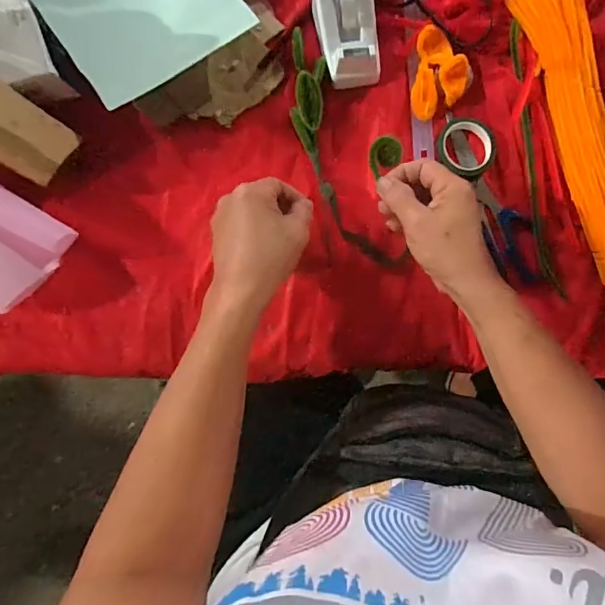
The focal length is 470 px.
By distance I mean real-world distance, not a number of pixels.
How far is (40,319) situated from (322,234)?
0.26 m

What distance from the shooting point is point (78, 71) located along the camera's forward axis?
42.2 cm

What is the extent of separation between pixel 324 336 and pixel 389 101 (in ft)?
0.78

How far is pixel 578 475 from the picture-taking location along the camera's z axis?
299mm

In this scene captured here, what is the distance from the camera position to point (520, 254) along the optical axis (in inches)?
16.75

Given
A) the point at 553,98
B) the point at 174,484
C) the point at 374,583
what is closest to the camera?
the point at 374,583

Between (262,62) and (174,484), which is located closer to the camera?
(174,484)

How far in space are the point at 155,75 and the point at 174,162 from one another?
0.07 m

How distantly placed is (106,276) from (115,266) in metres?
0.01

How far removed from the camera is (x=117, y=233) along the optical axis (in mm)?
442

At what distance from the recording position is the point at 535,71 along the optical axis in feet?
1.34

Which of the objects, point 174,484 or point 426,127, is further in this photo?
point 426,127

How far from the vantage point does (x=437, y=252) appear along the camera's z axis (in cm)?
33.5

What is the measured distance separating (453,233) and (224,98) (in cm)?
25.7

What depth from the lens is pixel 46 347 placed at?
47.3 centimetres

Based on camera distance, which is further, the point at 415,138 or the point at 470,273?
the point at 415,138

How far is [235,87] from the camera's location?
1.457ft

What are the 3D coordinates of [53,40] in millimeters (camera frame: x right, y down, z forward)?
(-200, -219, 422)

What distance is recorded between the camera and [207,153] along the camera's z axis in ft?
1.48

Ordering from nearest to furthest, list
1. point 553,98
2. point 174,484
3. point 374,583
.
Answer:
point 374,583 < point 174,484 < point 553,98

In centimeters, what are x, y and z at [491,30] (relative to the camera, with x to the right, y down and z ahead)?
(18.5, -26.7, 41.6)

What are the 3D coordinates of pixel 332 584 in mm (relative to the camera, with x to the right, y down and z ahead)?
(18, 143, 246)

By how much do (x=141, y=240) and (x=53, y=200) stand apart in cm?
7.2
